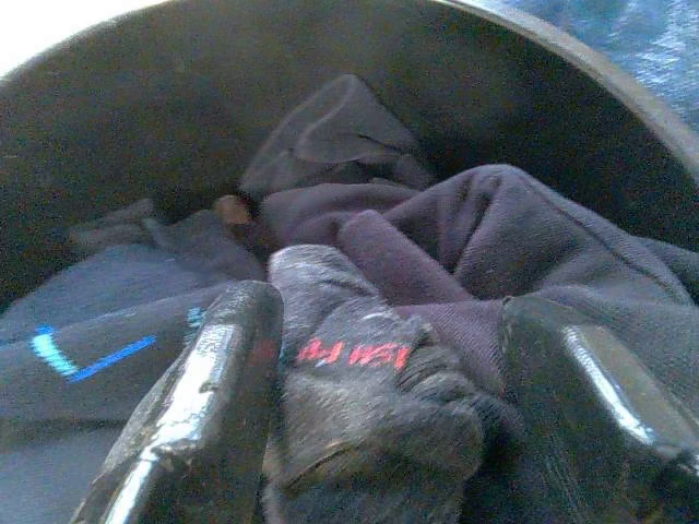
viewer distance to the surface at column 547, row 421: 76 mm
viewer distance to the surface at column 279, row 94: 230 mm
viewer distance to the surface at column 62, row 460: 115 mm
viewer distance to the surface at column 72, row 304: 153 mm
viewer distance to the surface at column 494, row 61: 171 mm
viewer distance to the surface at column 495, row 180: 153 mm
